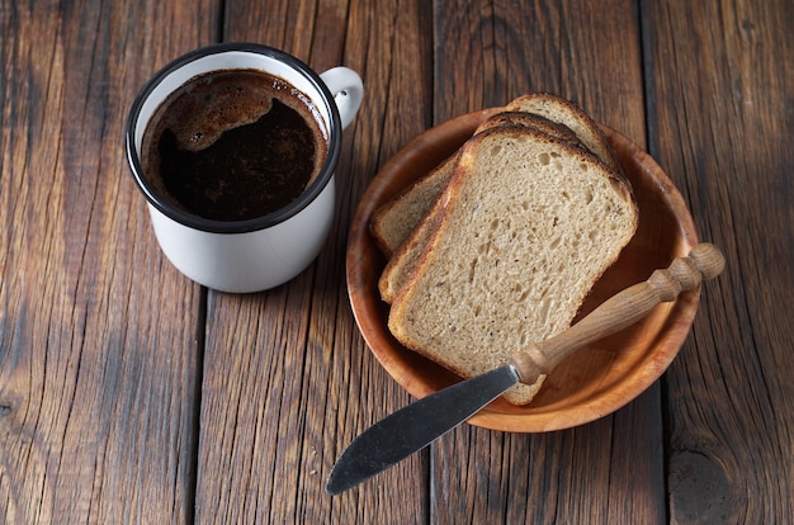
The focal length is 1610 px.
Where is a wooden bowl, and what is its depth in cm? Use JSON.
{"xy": [592, 363], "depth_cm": 70.3}
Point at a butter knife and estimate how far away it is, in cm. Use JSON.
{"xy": [520, 369], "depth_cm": 65.8}
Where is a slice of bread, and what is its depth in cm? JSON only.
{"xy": [510, 250], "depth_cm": 69.1}
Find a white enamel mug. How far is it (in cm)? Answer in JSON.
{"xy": [265, 233], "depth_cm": 66.9}
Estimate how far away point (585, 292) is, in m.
0.693
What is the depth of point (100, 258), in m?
0.744
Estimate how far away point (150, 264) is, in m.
0.744
